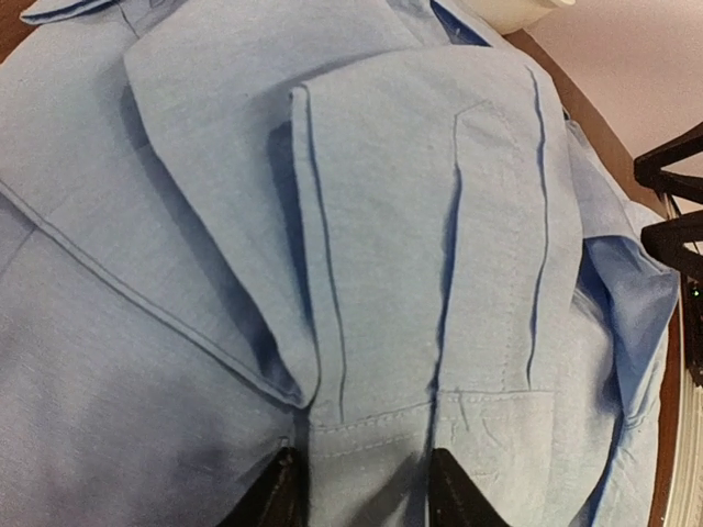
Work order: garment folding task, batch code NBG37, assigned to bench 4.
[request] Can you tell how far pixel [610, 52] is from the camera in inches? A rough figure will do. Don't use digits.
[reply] Fourteen inches.
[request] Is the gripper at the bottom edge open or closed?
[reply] The gripper is open, with a gap between its two dark fingers.
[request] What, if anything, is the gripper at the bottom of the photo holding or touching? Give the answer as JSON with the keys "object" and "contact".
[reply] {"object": "light blue fabric", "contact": "fabric lies between the open fingers; a firm grip is not evident"}
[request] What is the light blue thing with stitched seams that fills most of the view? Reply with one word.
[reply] Clothing
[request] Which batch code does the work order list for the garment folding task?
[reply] Batch code NBG37
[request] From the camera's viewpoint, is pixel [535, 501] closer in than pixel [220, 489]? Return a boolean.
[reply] False
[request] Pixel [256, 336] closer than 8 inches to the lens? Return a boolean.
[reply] True
